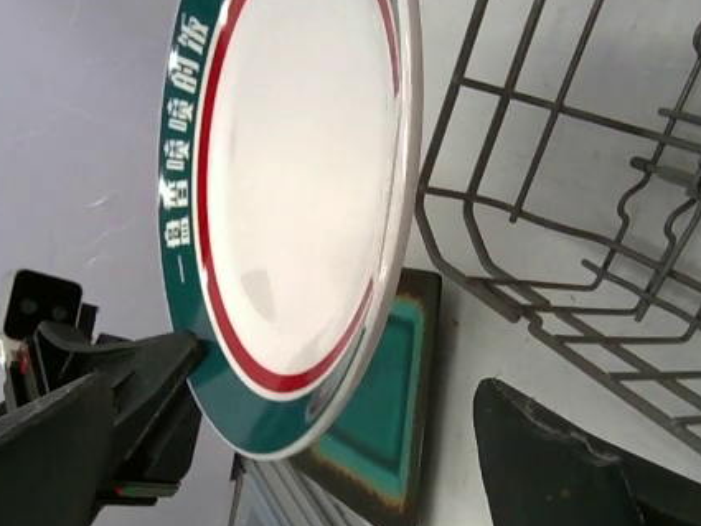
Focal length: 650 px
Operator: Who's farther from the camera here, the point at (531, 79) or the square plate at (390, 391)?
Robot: the square plate at (390, 391)
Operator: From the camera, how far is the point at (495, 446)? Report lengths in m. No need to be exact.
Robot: about 0.13 m
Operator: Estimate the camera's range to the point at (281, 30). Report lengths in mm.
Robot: about 227 mm
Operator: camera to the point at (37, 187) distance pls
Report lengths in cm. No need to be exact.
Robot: about 59 cm
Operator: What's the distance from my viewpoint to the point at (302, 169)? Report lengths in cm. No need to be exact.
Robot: about 22 cm
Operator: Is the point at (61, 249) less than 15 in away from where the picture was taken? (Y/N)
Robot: N
